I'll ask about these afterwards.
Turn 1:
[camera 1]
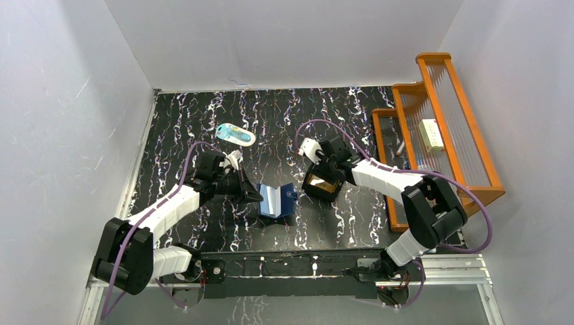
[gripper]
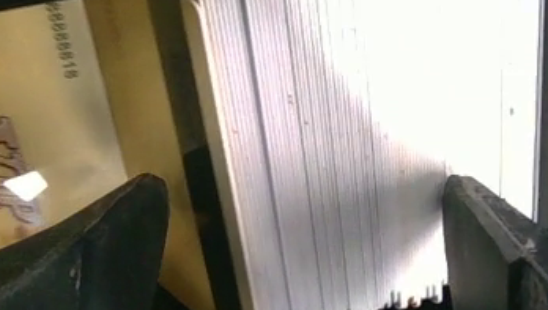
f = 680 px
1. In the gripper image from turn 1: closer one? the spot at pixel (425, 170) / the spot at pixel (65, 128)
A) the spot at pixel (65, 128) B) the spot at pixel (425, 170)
B
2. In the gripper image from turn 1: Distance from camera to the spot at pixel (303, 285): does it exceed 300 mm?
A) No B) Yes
A
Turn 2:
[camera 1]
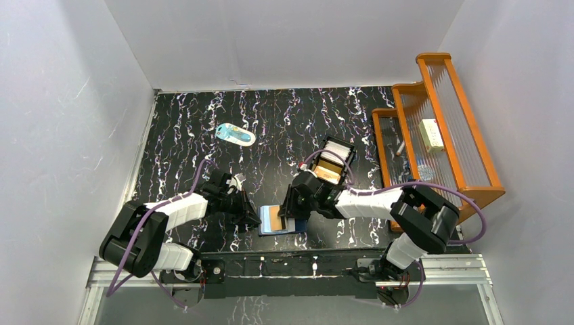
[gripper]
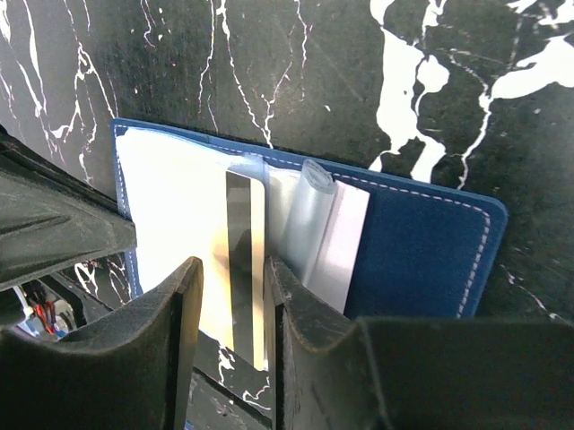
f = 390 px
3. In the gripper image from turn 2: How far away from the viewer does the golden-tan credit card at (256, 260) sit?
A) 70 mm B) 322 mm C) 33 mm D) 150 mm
D
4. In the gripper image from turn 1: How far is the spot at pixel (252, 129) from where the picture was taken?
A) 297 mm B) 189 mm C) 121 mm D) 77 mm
C
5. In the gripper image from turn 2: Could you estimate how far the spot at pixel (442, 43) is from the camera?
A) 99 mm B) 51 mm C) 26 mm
A
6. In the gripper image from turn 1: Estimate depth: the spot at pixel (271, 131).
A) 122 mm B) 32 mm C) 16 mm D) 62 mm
A
